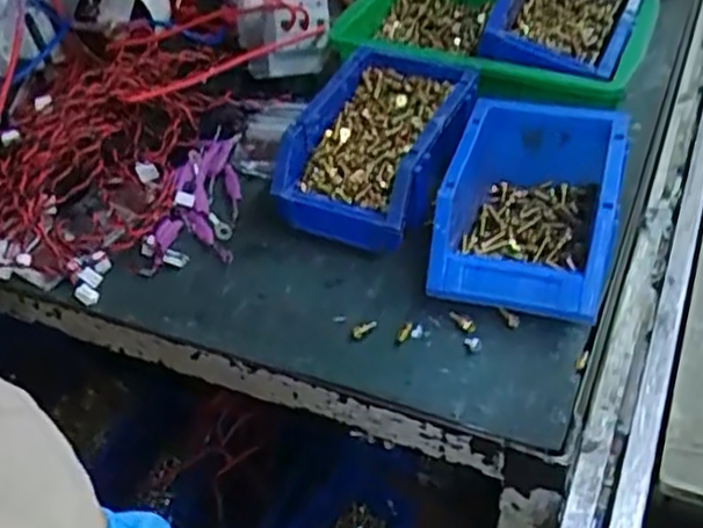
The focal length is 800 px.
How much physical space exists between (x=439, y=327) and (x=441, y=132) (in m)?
0.14

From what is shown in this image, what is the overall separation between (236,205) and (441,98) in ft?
0.58

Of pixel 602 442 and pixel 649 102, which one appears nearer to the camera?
pixel 602 442

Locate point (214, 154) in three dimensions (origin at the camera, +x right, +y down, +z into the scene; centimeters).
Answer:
(-11.3, -8.9, 65.4)

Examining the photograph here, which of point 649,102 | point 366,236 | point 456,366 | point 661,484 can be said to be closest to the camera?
point 661,484

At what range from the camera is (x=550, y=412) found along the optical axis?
46.0 cm

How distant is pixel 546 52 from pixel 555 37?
2.76 inches

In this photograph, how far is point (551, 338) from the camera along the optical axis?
0.50 m

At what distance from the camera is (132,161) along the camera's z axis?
2.042 ft

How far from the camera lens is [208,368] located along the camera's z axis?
525mm

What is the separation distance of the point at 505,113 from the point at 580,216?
91 mm

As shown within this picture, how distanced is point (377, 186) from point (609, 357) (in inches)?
7.52

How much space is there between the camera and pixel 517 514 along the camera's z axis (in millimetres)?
478

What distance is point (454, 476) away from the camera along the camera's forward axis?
0.82 m

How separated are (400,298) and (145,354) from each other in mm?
178

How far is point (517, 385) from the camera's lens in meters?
0.48

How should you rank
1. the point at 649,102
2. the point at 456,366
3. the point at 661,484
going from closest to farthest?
the point at 661,484 < the point at 456,366 < the point at 649,102

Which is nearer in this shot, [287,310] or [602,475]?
[602,475]

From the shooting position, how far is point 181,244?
0.59 m

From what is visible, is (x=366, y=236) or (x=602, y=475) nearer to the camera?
(x=602, y=475)

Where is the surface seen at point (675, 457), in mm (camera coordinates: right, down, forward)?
(187, 112, 458)

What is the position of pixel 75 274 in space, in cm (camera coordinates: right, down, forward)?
(-19.3, 0.7, 55.9)

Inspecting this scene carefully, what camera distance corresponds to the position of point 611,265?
1.649 ft
